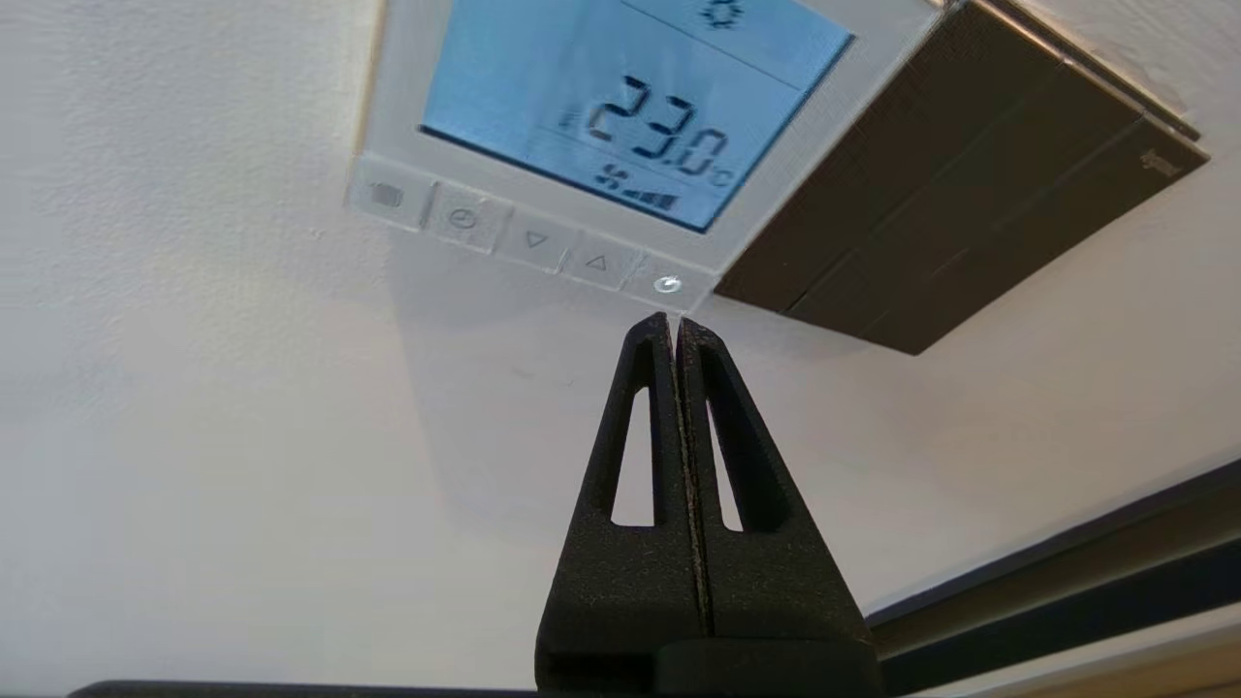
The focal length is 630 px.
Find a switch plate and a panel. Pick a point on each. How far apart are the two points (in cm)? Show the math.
Switch plate: pixel (955, 195), depth ≈ 14.3 cm
Panel: pixel (640, 145), depth ≈ 12.5 cm
Difference in the image plane ≈ 7.3 cm
Depth difference = 14.3 − 12.5 = 1.8 cm
Straight-line distance = √(difference in the image plane² + depth difference²) = √(7.3² + 1.8²) = 7.5 cm
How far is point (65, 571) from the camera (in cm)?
29.5
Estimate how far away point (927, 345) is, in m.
0.19
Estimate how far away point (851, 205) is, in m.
0.14
